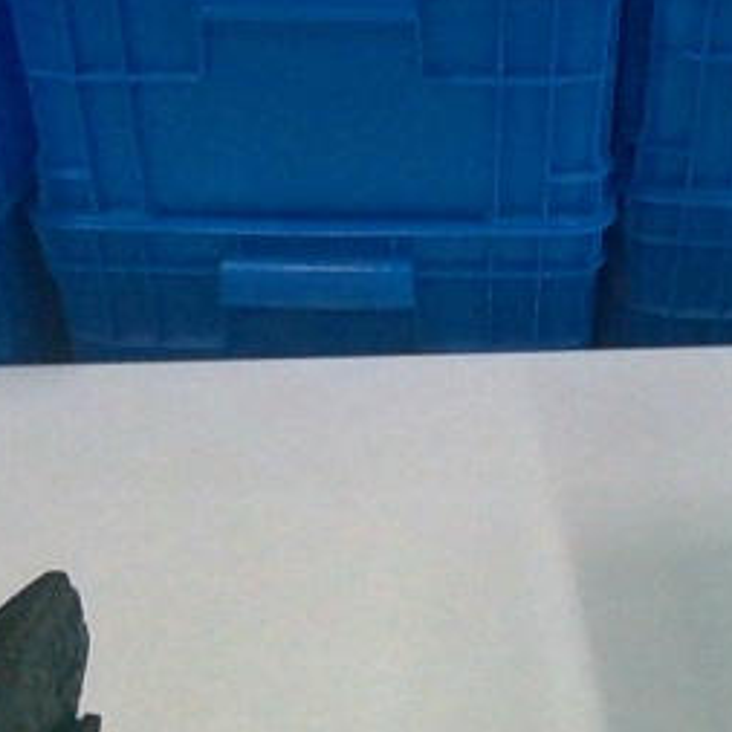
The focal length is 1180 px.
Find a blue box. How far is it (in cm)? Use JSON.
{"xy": [397, 62], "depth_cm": 57.6}
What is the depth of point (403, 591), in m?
0.457
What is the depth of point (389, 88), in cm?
58.3
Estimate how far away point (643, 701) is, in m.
0.408
